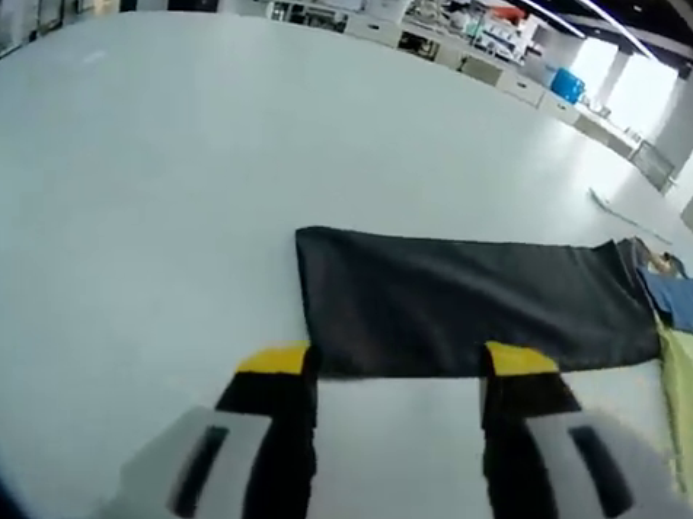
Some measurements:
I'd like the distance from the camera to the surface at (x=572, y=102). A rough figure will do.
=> approximately 69 inches
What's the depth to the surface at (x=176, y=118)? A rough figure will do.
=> approximately 11 inches
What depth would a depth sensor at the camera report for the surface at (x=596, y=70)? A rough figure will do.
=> approximately 145 inches
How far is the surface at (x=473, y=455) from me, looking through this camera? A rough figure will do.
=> approximately 5 inches
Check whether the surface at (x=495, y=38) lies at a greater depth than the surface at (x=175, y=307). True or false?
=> true
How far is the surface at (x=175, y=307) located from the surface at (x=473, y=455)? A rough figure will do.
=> approximately 6 inches
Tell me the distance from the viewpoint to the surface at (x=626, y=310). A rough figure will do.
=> approximately 7 inches
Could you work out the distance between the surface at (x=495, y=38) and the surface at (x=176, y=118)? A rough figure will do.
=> approximately 261 inches
